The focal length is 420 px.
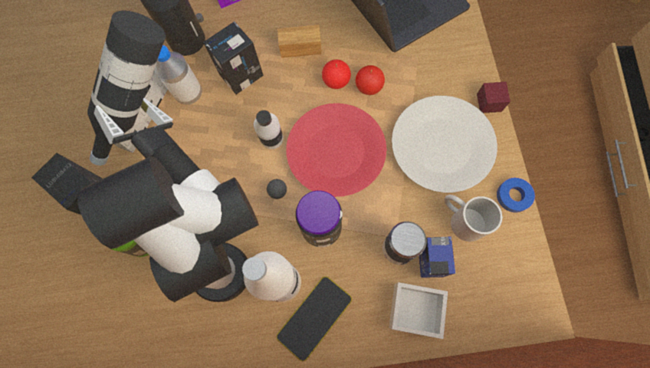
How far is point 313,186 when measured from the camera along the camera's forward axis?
2.891ft

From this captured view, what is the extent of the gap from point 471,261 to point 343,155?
13.54 inches

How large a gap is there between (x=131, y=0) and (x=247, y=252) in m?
0.71

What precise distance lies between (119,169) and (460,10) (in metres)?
0.87

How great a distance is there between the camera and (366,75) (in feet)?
2.97

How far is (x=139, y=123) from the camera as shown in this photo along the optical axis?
3.007 feet

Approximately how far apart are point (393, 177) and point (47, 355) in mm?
776

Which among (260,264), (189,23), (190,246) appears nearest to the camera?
(260,264)

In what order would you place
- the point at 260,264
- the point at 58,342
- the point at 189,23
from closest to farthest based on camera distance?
the point at 260,264 < the point at 58,342 < the point at 189,23

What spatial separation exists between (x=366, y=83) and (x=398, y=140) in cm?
14.1

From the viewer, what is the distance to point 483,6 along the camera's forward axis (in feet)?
5.83

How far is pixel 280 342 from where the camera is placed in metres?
0.81

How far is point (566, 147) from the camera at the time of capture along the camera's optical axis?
1.59 metres

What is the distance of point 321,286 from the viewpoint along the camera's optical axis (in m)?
0.83

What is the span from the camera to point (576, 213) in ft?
4.97

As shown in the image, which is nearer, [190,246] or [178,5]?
[190,246]

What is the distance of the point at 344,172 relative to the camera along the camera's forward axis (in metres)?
0.90

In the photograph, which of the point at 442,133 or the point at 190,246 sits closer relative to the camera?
the point at 190,246

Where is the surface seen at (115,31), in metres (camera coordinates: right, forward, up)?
(-0.299, 0.601, 0.217)

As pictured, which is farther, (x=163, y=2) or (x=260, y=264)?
(x=163, y=2)

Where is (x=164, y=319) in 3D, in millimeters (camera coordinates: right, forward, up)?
(-318, 834, -268)

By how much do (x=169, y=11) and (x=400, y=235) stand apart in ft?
2.11

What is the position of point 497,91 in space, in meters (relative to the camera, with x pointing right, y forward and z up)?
(0.370, 0.901, 0.198)
